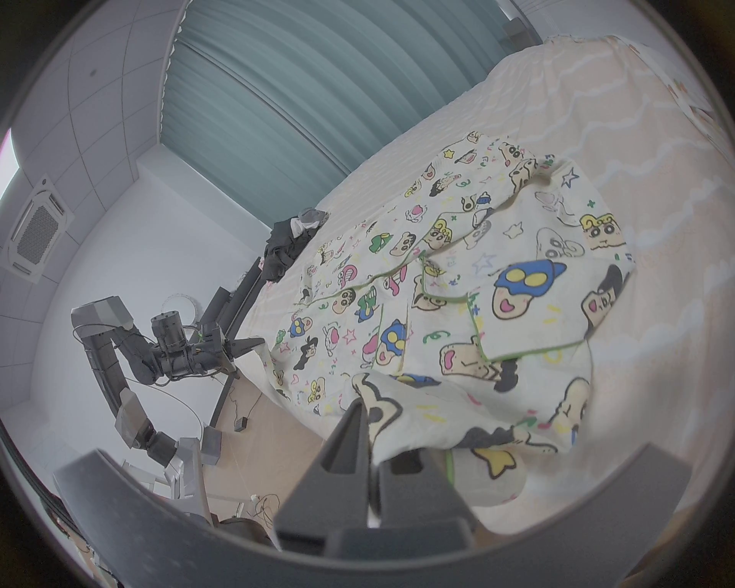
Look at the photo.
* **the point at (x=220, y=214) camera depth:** 2148 millimeters
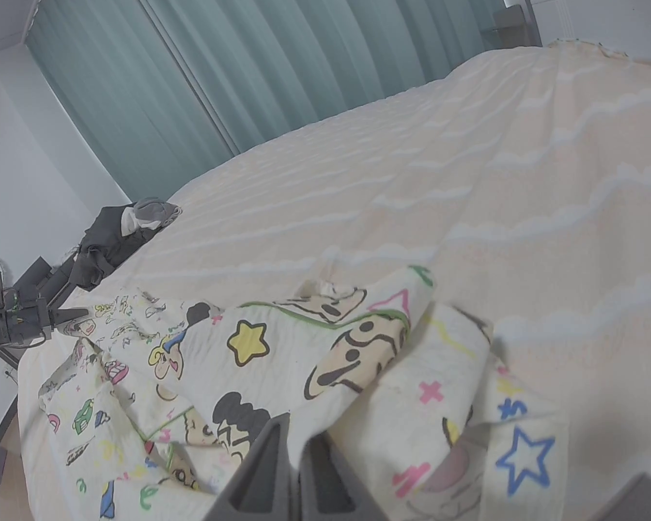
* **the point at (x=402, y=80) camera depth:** 1134 millimeters
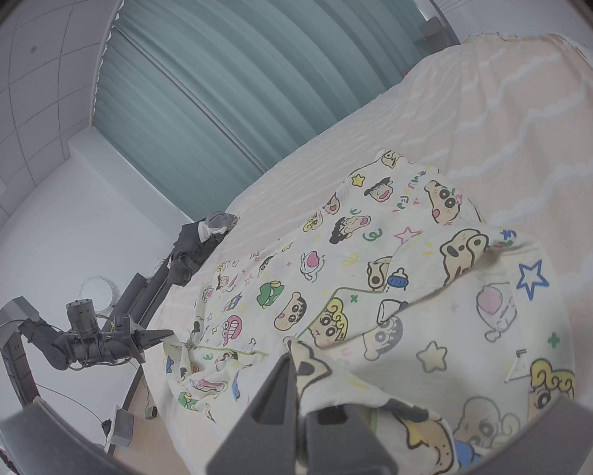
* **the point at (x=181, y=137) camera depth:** 1651 millimeters
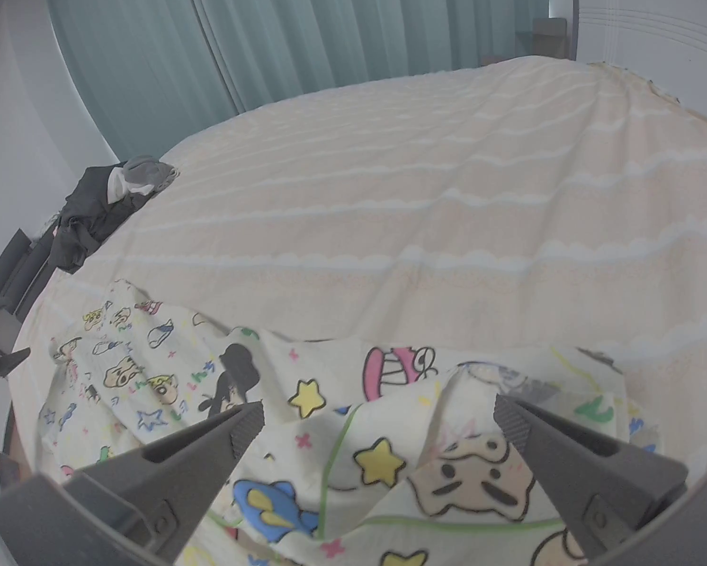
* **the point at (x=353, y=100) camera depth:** 609 millimeters
